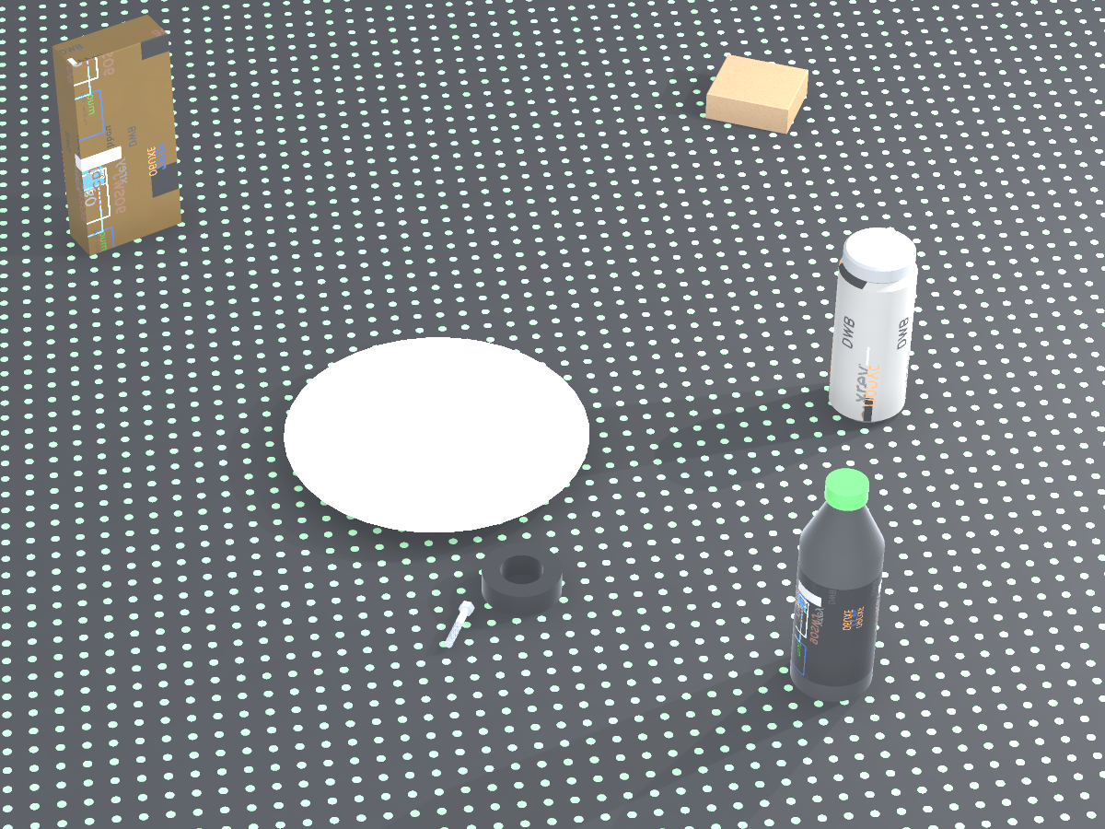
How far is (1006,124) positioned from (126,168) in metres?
0.776

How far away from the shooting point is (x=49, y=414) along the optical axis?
2696 millimetres

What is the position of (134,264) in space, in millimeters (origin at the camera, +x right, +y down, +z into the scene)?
(-346, -124, 2848)

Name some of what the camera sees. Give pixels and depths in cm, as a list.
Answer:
- box (757,94): 300.5 cm
- bottle (838,593): 239.0 cm

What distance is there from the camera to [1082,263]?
9.395ft

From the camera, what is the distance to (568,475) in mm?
2617

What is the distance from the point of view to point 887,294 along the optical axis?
8.570 ft

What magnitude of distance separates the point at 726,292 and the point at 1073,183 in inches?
13.49

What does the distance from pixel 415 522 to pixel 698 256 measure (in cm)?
42.3

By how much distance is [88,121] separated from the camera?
2.776 m

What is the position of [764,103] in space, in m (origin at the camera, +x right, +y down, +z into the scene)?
(0.185, -0.271, 2.994)

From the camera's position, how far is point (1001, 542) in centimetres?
259.1

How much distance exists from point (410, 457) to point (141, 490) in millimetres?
208

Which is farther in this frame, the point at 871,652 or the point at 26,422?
the point at 26,422

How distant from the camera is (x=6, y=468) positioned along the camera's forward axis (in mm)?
2645

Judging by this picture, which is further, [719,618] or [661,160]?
[661,160]

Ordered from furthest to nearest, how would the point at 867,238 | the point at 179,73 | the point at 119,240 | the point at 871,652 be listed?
the point at 179,73
the point at 119,240
the point at 867,238
the point at 871,652

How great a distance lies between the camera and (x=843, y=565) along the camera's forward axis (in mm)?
2375
